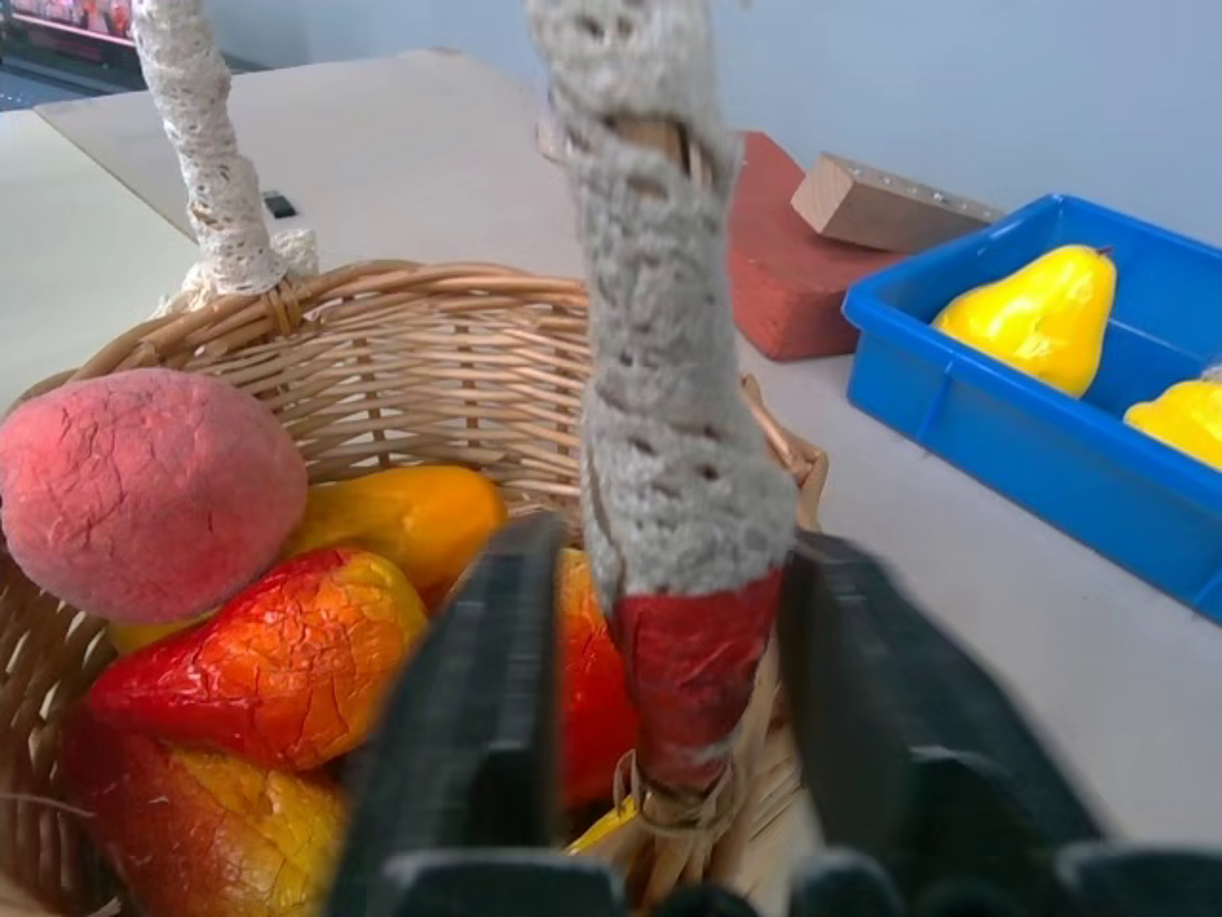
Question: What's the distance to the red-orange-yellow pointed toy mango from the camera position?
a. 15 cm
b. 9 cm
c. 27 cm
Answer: a

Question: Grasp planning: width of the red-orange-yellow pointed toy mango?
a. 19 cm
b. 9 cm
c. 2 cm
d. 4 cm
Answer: d

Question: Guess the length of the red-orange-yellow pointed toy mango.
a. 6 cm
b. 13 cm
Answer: a

